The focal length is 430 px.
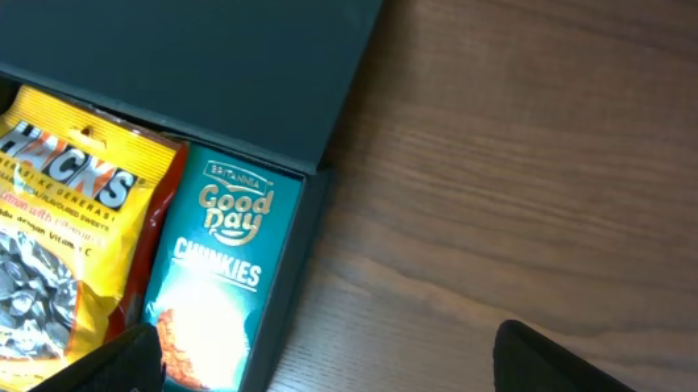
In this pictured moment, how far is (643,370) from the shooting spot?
0.272m

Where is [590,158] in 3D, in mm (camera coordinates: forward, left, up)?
(262, -143, 22)

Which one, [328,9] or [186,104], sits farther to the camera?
[328,9]

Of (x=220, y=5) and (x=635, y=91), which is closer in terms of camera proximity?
(x=220, y=5)

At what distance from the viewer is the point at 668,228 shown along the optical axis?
26.2 cm

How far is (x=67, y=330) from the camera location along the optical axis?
226 mm

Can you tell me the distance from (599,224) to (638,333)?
7.2cm

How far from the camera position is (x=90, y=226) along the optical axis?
21.8 cm

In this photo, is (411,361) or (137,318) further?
(411,361)

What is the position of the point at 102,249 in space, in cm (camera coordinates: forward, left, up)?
(22.0, 13.3, -2.9)

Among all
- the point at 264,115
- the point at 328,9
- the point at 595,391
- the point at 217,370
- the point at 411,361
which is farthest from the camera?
the point at 411,361

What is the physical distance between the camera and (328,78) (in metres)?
0.213

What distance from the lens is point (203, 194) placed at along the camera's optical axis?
242 mm

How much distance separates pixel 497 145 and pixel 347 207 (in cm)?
10.0

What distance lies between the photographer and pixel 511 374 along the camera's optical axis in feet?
0.291

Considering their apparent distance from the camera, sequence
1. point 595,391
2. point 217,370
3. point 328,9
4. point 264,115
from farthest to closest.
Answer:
point 217,370 > point 328,9 > point 264,115 > point 595,391

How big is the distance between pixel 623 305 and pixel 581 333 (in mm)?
30

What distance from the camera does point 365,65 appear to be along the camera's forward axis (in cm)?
27.0

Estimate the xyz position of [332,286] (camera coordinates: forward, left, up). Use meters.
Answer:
(0.287, 0.012, -0.061)

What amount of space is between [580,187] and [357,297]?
153 mm

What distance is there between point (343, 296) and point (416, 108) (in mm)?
132

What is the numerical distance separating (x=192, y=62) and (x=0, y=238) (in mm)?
143

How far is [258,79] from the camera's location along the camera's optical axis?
21.1 centimetres
